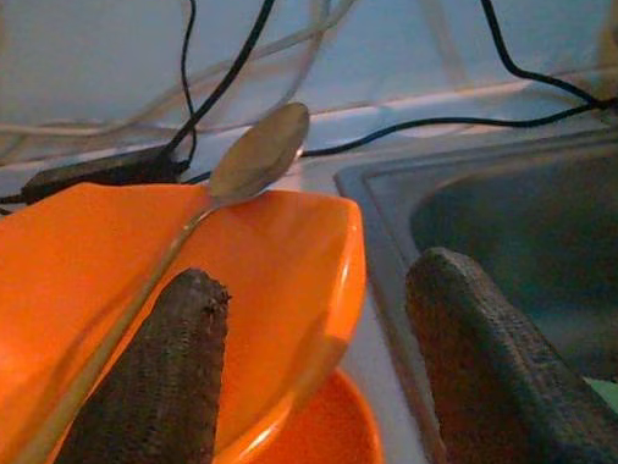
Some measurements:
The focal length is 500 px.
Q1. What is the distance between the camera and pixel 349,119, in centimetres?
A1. 47.0 cm

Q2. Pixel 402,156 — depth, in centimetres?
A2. 44.4 cm

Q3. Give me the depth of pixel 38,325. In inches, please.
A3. 8.8 in

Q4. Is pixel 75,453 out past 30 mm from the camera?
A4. Yep

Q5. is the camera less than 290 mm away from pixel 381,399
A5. Yep

